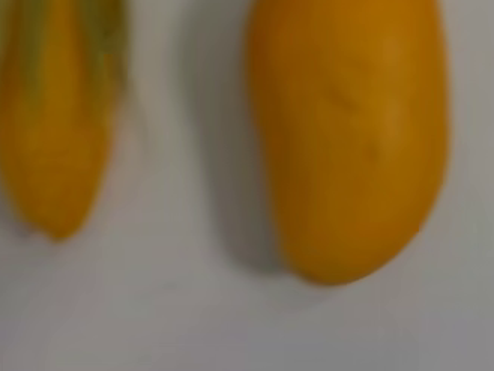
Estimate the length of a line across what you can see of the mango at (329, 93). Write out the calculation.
Actual size ~ 5.9 cm
Opposite edges: (250, 103), (447, 79)
Apparent size = sqrt((447 - 250)**2 + (103 - 79)**2) = 198 px
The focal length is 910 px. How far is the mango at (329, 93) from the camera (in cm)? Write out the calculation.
Depth = focal length * actual size / apparent size = 910 * 5.9 / 198 = 27.1 cm
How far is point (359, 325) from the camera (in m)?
0.306
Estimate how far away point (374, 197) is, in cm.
25.8
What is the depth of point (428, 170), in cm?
26.7
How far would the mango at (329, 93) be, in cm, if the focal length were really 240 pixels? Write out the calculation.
Depth = focal length * actual size / apparent size = 240 * 5.9 / 198 = 7.2 cm
